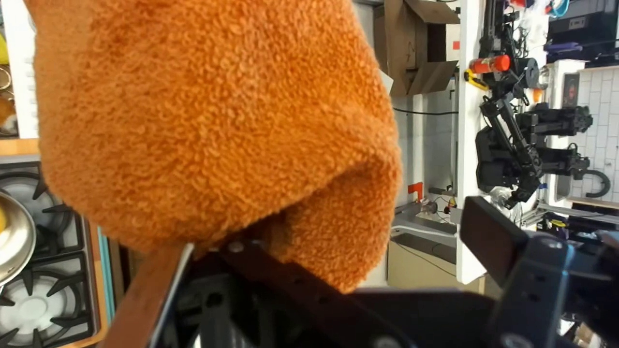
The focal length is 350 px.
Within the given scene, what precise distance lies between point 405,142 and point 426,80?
324 mm

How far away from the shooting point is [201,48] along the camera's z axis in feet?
0.353

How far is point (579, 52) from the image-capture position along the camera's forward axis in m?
1.451

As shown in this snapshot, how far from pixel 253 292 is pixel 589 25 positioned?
2.462 m

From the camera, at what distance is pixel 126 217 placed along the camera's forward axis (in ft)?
0.386

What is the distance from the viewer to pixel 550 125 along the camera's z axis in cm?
120.6

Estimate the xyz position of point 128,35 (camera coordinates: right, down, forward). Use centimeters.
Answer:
(-5.7, -4.4, 11.3)

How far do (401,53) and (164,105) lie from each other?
154.9 cm

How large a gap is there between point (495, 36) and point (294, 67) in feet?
3.718

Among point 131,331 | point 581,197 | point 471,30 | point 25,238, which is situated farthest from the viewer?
point 581,197

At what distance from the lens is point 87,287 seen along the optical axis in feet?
1.804

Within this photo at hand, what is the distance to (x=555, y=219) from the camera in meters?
1.467

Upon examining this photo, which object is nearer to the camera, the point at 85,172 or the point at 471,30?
the point at 85,172

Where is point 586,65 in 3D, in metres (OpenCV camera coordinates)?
(1.216, -0.477, 1.555)

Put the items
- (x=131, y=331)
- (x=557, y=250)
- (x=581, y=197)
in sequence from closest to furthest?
(x=131, y=331), (x=557, y=250), (x=581, y=197)

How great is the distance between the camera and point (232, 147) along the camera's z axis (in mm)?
113

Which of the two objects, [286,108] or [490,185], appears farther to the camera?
[490,185]

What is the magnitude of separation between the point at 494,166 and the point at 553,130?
29.4 centimetres

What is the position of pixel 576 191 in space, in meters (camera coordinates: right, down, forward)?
(1.194, 0.076, 1.588)

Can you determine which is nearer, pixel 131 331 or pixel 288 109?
pixel 131 331

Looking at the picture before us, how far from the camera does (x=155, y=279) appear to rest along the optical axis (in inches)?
3.78

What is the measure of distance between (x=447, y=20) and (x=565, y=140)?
68.7 centimetres

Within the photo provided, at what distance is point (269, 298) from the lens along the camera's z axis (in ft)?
0.297
